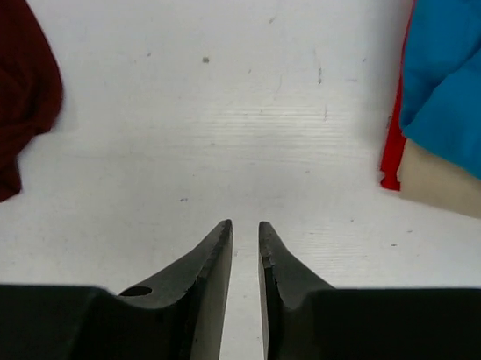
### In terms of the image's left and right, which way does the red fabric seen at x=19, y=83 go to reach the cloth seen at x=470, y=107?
right

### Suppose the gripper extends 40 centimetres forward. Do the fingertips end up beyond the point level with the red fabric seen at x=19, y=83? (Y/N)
Y

